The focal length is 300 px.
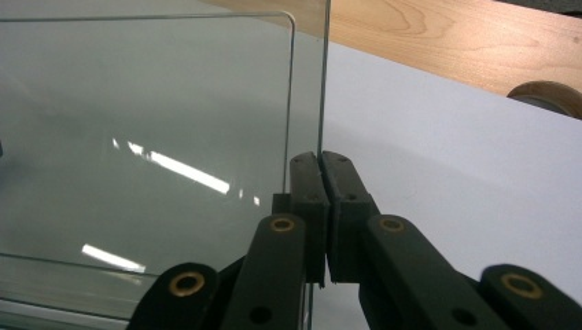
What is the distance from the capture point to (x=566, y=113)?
18.9 centimetres

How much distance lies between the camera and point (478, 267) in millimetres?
137

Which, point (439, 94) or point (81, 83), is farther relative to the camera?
point (81, 83)

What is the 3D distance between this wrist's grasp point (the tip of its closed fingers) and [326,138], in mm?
66

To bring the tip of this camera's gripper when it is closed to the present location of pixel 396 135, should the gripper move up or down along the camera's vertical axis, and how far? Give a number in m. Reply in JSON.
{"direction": "up", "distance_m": 0.023}

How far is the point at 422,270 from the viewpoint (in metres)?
0.058

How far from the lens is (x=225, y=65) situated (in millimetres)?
200

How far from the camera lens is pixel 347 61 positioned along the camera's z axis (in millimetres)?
194

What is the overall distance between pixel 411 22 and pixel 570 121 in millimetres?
123

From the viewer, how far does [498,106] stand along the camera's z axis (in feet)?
0.548

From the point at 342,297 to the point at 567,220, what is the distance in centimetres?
11.2

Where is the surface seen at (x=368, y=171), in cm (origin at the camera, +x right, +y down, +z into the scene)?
(4.2, 0.4, 16.2)

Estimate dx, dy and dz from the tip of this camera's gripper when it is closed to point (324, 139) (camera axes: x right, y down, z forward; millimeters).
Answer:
(11, -21, 61)

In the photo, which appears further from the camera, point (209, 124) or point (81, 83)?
point (81, 83)

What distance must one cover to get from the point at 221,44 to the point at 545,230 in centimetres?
21.4

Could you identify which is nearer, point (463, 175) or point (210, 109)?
point (463, 175)

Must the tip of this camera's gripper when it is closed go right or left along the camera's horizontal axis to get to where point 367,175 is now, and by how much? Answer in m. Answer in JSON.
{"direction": "right", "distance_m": 0.033}

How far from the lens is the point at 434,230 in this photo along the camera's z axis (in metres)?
0.146

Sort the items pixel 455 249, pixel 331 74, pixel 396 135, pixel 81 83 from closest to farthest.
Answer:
pixel 455 249, pixel 396 135, pixel 331 74, pixel 81 83

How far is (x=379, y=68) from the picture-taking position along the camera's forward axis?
188mm

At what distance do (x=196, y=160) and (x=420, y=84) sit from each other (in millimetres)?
141

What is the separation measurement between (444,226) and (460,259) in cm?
1.6

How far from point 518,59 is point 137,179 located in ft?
0.847

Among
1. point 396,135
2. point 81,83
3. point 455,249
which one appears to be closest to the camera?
point 455,249

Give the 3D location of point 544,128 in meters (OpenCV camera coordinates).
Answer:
(0.136, -0.019, 0.159)

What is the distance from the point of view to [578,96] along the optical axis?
0.186 meters

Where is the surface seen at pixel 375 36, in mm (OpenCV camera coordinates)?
(65, -97, 226)
